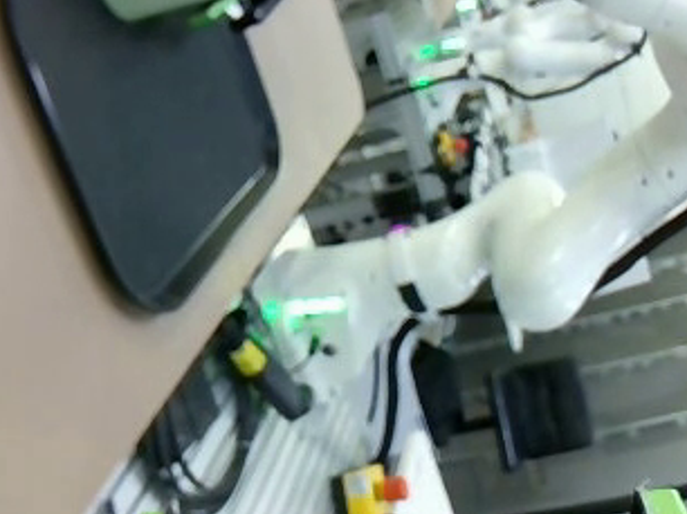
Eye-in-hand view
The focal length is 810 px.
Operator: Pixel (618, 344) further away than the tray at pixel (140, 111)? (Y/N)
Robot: Y.
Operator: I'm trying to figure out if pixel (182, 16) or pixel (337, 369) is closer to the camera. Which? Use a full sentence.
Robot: Between pixel (337, 369) and pixel (182, 16), the nearer to the camera turns out to be pixel (182, 16).
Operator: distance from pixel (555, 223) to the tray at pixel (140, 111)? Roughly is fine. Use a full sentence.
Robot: The real-world distance between pixel (555, 223) and the tray at pixel (140, 111) is approximately 52 cm.
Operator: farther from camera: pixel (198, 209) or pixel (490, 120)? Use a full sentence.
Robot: When pixel (198, 209) and pixel (490, 120) are compared by camera distance, the farther is pixel (490, 120).
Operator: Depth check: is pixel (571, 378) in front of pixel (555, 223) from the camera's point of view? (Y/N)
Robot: N.
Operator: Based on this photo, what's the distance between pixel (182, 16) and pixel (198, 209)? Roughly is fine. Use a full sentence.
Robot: Taking depth into account, pixel (182, 16) and pixel (198, 209) are 17 cm apart.
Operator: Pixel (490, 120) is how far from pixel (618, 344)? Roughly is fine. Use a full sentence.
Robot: Measured in 3D, the distance from pixel (618, 344) to pixel (490, 120) is 204 cm.
